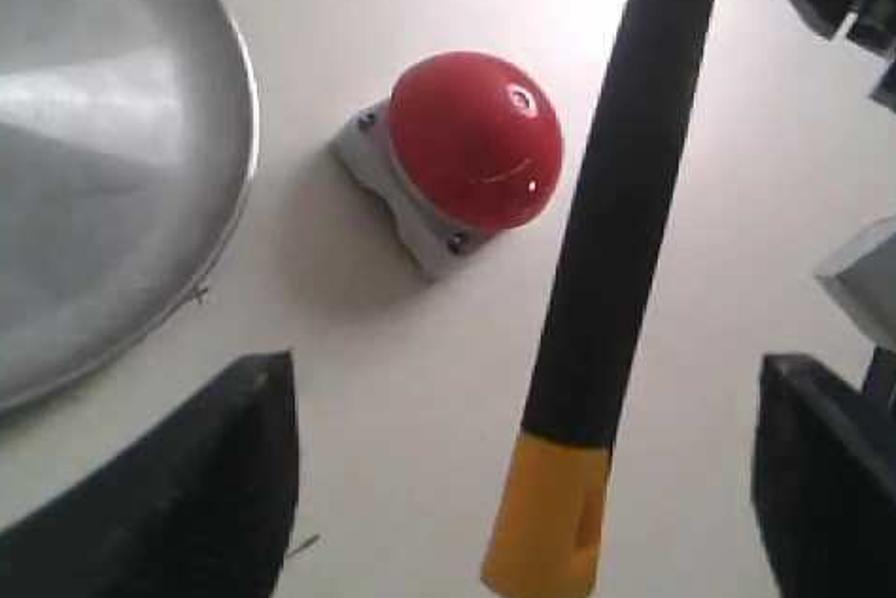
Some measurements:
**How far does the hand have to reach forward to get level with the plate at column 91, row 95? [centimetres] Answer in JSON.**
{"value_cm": 26.5}

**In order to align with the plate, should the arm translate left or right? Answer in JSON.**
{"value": "left"}

